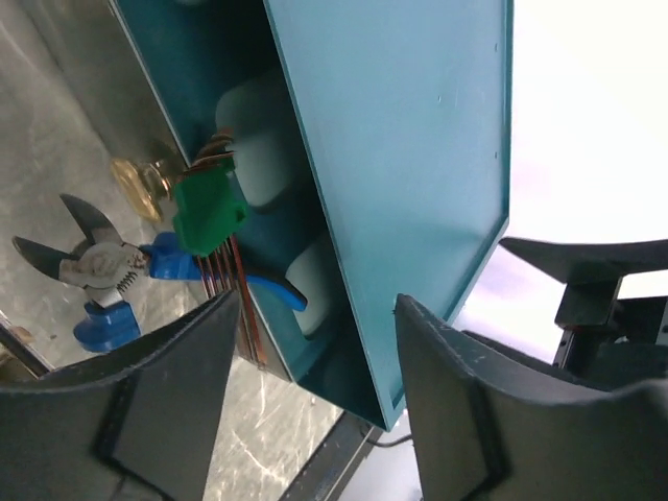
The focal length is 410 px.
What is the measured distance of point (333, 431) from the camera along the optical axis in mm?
529

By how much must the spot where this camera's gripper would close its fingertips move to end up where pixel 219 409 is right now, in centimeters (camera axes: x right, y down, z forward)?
(-3.0, 3.2, -2.0)

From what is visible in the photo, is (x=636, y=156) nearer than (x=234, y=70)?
No

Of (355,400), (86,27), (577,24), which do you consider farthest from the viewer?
(577,24)

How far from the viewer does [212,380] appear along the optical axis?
12.0 centimetres

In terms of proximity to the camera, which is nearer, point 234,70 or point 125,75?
point 234,70

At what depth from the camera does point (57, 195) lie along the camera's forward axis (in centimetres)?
22.4

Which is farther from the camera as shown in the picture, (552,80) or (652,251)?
(552,80)

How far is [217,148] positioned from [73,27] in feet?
0.383

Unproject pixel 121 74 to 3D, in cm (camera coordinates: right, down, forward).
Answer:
(-12.2, -10.3, 23.4)

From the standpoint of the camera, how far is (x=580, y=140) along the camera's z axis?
1.906ft

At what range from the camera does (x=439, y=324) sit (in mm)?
111

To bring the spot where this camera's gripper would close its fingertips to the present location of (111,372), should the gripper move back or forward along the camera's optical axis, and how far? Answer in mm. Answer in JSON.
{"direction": "back", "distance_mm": 74}

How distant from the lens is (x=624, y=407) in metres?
0.039

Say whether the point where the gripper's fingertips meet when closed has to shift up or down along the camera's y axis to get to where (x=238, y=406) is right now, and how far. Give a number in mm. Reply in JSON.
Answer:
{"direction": "down", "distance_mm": 124}

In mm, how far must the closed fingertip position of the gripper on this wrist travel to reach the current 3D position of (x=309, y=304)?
136

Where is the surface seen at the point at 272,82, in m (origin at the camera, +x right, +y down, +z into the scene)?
(-0.032, -0.091, 0.218)

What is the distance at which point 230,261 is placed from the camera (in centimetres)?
19.2

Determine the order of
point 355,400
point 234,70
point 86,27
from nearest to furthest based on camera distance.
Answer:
point 234,70 < point 86,27 < point 355,400

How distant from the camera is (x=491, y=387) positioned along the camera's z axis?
2.59 inches

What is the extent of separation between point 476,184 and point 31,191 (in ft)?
0.915

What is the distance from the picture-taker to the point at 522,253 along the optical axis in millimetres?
346

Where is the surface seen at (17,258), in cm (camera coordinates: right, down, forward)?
(-16.7, 0.3, 21.4)

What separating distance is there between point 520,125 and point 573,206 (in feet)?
0.506

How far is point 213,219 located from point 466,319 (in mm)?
845

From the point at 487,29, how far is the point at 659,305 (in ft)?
0.757

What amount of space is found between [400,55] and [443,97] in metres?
0.053
